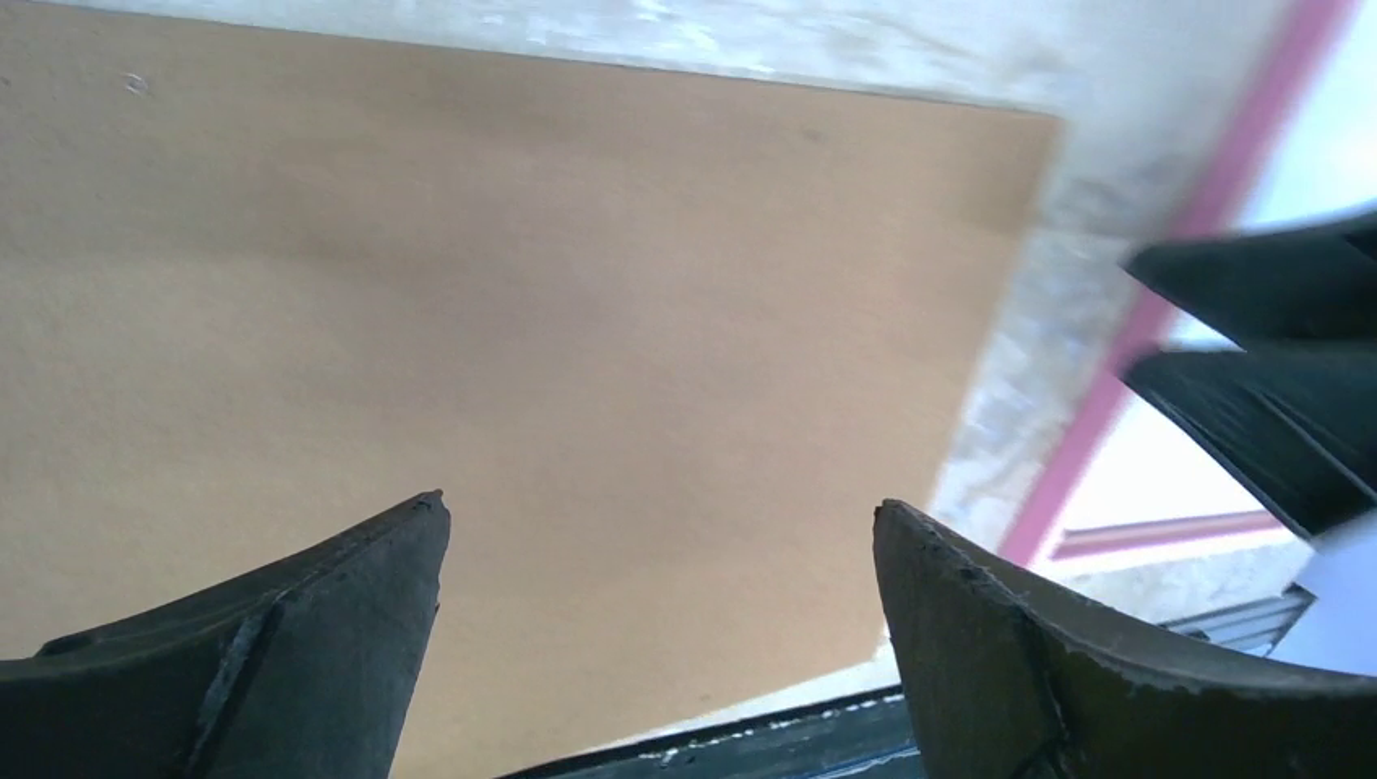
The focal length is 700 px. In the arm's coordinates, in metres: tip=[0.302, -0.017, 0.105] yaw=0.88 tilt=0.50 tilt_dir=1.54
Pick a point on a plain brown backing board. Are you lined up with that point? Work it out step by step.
Plain brown backing board: at (585, 292)
Going straight down, the gripper lands at: (550, 323)
Error right in the picture: about 0.012 m
Error up in the picture: about 0.009 m
Picture right, in the arm's axes = (cos(yaw), sin(yaw)) = (cos(0.88), sin(0.88)) = (0.637, 0.771)
Picture up, in the arm's axes = (-sin(yaw), cos(yaw)) = (-0.771, 0.637)
Move = error right * picture right + error up * picture up = 0.012 * (0.637, 0.771) + 0.009 * (-0.771, 0.637) = (0.001, 0.015) m
New position = tip + move = (0.302, -0.017) + (0.001, 0.015) = (0.303, -0.002) m
Length of the move = sqrt(0.001^2 + 0.015^2) = 0.015 m
Lined up (within 0.02 m)? 0.015 < 0.02, so yes
